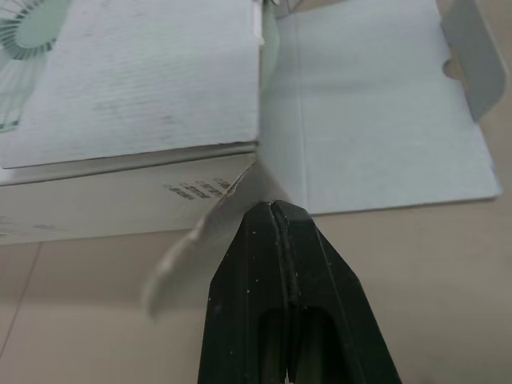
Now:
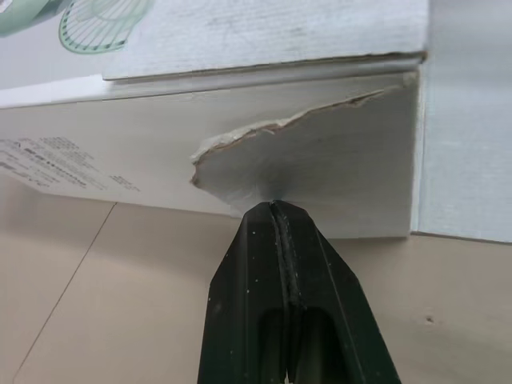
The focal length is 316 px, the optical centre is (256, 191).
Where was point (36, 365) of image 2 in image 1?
out of view
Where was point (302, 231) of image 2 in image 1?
on the gripper
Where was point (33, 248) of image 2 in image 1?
out of view
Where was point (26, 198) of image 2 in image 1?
out of view
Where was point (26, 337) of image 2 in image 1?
out of view
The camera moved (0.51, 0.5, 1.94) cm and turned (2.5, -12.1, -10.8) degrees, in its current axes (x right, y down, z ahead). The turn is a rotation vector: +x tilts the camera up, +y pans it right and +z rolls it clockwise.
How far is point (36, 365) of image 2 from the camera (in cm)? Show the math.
In image 1: out of view, so can't triangulate
Depth ≈ 14.9 cm
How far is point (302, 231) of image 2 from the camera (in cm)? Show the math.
In image 1: it moves with the camera, so can't triangulate
Depth ≈ 7.8 cm
